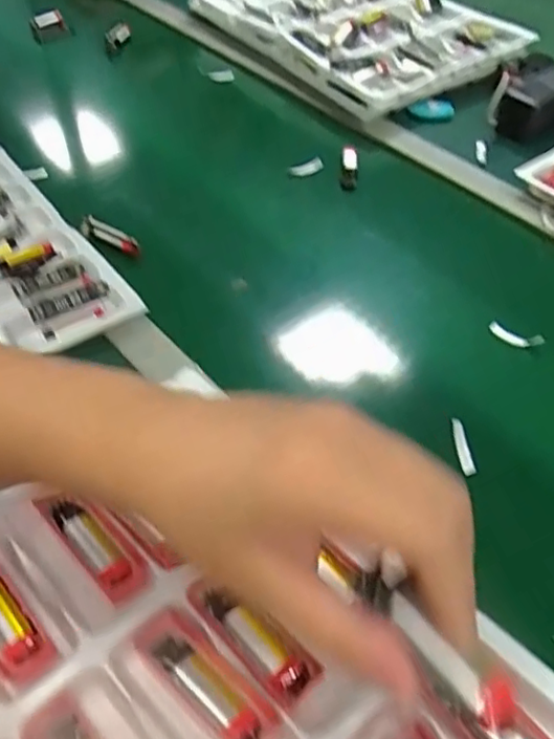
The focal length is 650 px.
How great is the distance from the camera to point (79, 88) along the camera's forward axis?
1.325m

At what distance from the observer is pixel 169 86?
1365mm

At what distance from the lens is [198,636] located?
0.333m

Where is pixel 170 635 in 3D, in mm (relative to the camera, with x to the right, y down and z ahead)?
(-56, 138, 334)

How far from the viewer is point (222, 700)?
315 mm

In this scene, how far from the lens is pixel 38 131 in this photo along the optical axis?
1.348 m

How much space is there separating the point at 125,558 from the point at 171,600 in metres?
0.037

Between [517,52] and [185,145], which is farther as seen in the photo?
[185,145]

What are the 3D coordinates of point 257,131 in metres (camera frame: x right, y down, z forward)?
(-0.045, -0.535, 1.467)

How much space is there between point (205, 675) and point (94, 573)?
8.5 centimetres

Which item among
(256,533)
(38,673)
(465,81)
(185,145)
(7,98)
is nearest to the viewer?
(256,533)

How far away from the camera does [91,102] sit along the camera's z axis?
4.510 feet

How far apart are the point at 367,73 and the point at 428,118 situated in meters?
0.106

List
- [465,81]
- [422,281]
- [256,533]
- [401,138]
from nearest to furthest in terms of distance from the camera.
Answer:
[256,533] < [401,138] < [465,81] < [422,281]

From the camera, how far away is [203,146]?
60.06 inches

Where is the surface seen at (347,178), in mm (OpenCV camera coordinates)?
(86, -233, 796)

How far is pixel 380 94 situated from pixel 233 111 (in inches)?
27.49

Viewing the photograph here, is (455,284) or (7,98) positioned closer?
(455,284)

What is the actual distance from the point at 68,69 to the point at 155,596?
118.6 centimetres

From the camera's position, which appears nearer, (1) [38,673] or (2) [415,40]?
(1) [38,673]

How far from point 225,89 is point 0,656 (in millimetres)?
1336

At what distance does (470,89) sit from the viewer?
37.50 inches

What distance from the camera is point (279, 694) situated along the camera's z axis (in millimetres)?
317
